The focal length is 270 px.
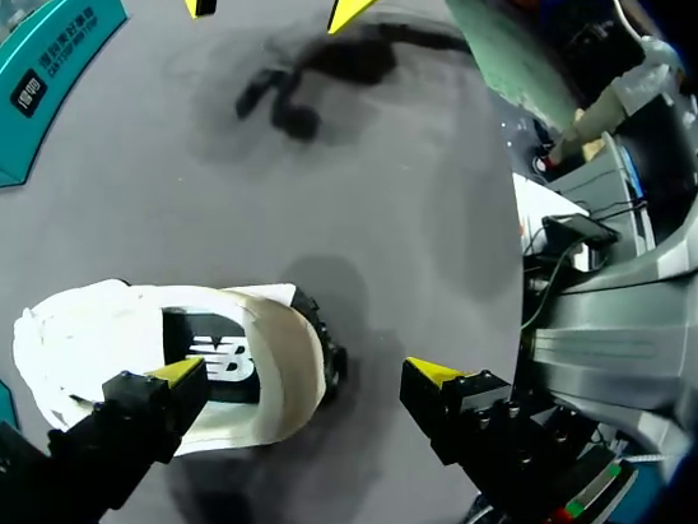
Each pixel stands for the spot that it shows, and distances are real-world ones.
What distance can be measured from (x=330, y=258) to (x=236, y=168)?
0.11m

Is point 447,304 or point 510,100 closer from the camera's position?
point 447,304

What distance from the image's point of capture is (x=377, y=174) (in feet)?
0.78

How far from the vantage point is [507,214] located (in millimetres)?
269

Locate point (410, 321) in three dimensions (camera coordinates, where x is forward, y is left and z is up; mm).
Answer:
(222, -53, -50)

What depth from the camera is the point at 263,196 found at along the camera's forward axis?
0.21 metres

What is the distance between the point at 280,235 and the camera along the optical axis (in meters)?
0.21

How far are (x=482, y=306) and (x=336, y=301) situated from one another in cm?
14.6

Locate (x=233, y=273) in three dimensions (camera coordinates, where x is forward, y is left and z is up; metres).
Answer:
(0.196, 0.089, -0.009)

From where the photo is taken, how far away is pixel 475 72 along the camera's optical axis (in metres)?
0.31

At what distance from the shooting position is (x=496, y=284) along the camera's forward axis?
0.821 ft

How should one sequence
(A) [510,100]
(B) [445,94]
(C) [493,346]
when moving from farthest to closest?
1. (A) [510,100]
2. (B) [445,94]
3. (C) [493,346]

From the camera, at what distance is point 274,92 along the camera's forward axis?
22.9 centimetres

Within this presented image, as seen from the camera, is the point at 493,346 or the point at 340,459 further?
the point at 493,346

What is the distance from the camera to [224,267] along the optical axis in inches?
7.67

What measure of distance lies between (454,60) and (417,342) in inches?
15.74

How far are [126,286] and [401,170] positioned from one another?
0.874 ft

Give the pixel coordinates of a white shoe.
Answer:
(111, 342)
